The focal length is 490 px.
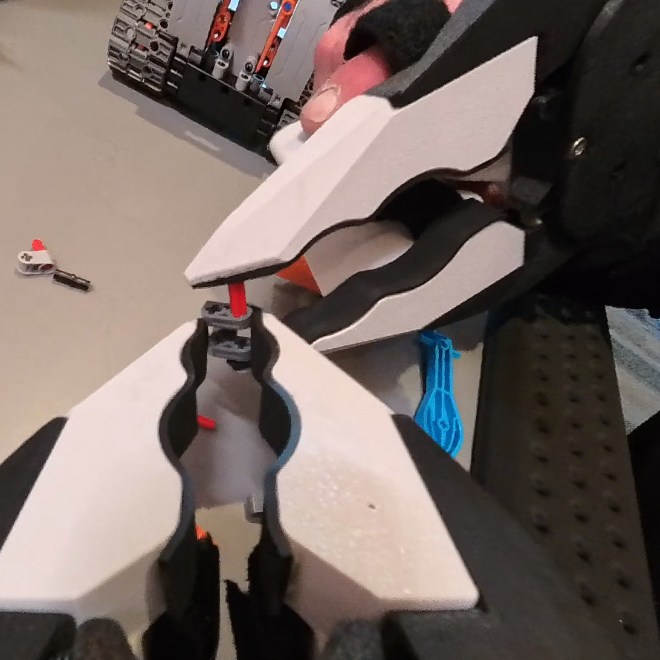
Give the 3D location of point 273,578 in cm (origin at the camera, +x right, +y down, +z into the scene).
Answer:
(-2.3, 9.5, 17.4)

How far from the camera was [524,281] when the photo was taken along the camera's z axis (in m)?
0.191

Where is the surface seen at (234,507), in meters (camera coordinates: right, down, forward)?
(-0.041, 0.074, 0.189)

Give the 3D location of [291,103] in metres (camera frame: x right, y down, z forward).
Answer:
(-0.032, -0.143, 0.332)

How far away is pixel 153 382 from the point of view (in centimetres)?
9.7

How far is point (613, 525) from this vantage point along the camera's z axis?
0.281m

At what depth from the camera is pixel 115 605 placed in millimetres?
57

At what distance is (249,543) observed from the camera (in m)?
0.183

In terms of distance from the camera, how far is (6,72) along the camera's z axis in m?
0.269

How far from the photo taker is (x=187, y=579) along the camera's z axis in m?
0.069

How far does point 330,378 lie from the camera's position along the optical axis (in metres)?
0.107

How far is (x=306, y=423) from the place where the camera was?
92 mm
